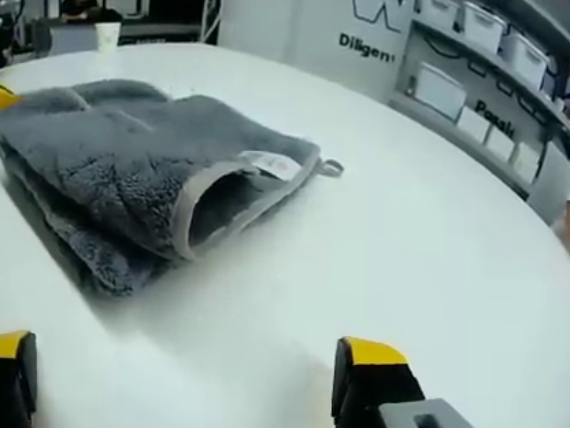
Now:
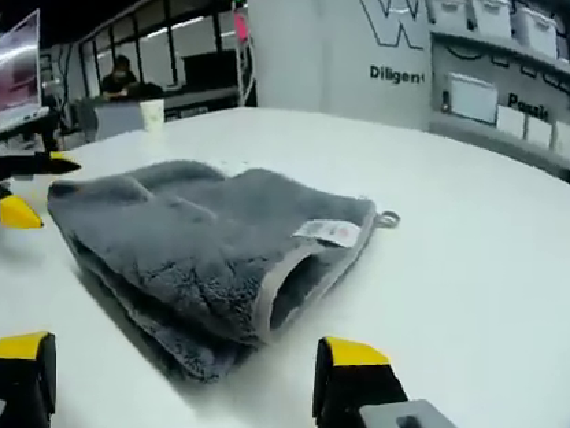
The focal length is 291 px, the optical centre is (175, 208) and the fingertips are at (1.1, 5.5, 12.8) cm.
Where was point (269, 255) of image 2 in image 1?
[196, 160]
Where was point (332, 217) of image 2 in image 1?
[272, 151]
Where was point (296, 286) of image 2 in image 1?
[226, 204]
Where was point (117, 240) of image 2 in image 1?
[43, 142]
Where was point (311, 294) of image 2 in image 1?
[240, 216]
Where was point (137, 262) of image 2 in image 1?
[57, 160]
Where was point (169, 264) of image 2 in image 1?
[89, 160]
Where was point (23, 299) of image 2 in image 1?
out of view
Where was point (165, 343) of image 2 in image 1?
[78, 249]
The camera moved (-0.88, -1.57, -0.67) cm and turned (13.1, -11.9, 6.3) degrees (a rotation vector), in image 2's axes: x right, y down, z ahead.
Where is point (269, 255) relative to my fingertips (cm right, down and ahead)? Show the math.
Same point in image 1: (196, 160)
Lens distortion: small
Corrected for the turn = (196, 160) rotated by (-13.1, 11.9, -6.3) degrees = (256, 221)
Shift in y = 221 - 255 = -34 px
Pixels from centre = 221 - 208 = 13 px
Depth = (focal length * move down - pixels from centre * move ahead) / shift = (291 * (-1.57) - 13 * (-0.67)) / (-34) = (-456.87 - (-8.71)) / (-34) = -448.16 / (-34) = 13.2 cm
Right of the camera ~ 4.4 cm
Down from the camera ~ 2.2 cm
Offset = (right, down, depth) - fingertips = (4.4, 2.2, 13.2) - (1.1, 5.5, 12.8) = (3.3, -3.3, 0.4) cm
Would closing now pinch that exact spot? no
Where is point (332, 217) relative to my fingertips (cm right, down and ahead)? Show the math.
Same point in image 1: (272, 151)
Lens distortion: too large to triangulate
Depth ~ 23.1 cm
Right of the camera ~ 13.8 cm
Down from the camera ~ 0.8 cm
Offset = (right, down, depth) - fingertips = (13.8, 0.8, 23.1) - (1.1, 5.5, 12.8) = (12.7, -4.7, 10.3) cm
Would closing now pinch that exact spot? no
